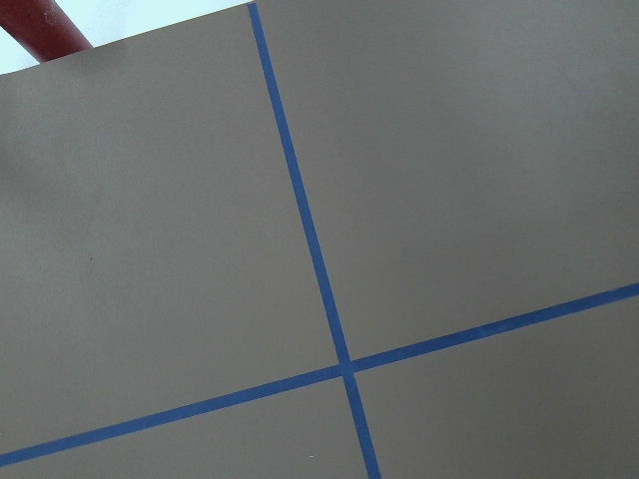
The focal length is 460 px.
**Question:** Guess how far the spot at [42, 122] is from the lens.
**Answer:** 49.4 centimeters

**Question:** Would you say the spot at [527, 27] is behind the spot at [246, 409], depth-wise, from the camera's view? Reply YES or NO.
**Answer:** YES

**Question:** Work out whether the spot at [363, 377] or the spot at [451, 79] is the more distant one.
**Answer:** The spot at [451, 79]

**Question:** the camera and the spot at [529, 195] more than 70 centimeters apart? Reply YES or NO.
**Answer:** NO

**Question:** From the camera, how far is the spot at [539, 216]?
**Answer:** 41.6 centimeters

